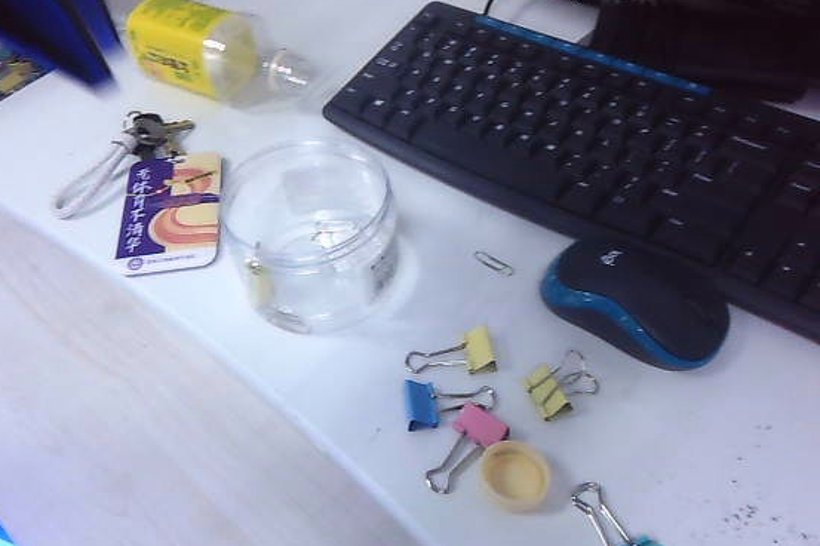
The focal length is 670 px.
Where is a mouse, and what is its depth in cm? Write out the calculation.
Position in the image: (650, 304)
Endpoints: (614, 344), (662, 255)
Size in pixels = sqrt((662 - 614)^2 + (344 - 255)^2) = 101 px
Real size: about 5.3 cm
Distance = focal length * real size / size in pixels = 670 * 5.3 / 101 = 35.2 cm
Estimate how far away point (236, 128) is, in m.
0.527
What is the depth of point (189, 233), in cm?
45.8
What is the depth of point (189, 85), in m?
0.551
